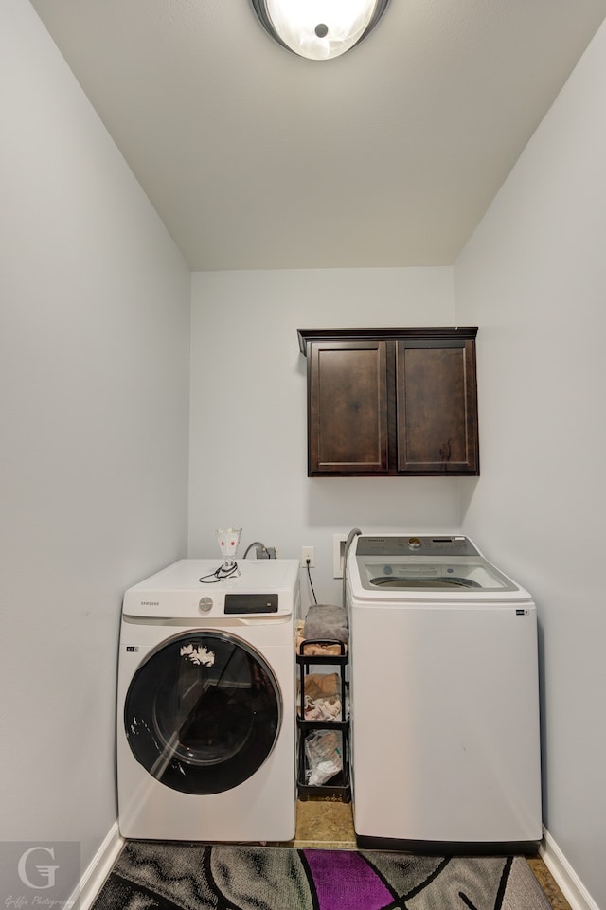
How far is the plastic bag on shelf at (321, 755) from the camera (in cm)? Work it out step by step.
Edge pixels: (322, 729), (322, 786)
Real size ≈ 22.7 cm
Size in pixels = 786 − 729 = 57 px
Focal length ≈ 430 px
Depth = focal length × real size / size in pixels = 430 × 22.7 / 57 = 171.2 cm
